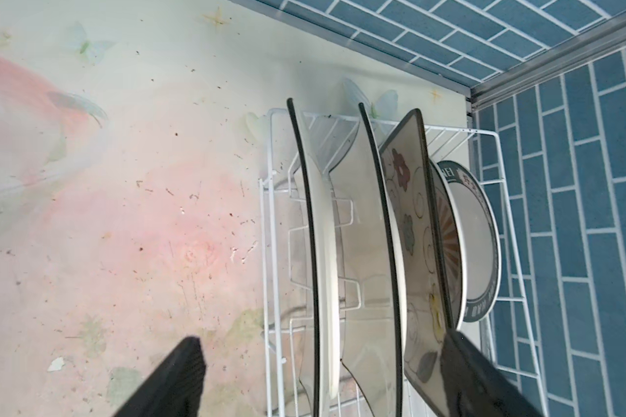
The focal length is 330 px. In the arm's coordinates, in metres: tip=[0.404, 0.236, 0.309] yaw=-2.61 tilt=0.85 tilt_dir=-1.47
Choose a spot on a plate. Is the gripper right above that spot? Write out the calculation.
Plate: pixel (472, 204)
Where the gripper would land: (192, 290)
Gap right in the image: about 0.283 m
Gap up in the image: about 0.085 m
Image right, in the arm's axes = (cos(yaw), sin(yaw)) = (cos(-2.61), sin(-2.61)) = (-0.862, -0.507)
Image up, in the arm's axes = (-sin(yaw), cos(yaw)) = (0.507, -0.862)
Move = gap right * image right + gap up * image up = 0.283 * (-0.862, -0.507) + 0.085 * (0.507, -0.862) = (-0.201, -0.217) m
Target = tip + move = (0.404, 0.236) + (-0.201, -0.217) = (0.203, 0.019) m
Distance to move = sqrt((-0.201)^2 + (-0.217)^2) = 0.296 m
Lined up (within 0.02 m)? 0.296 >= 0.02, so no
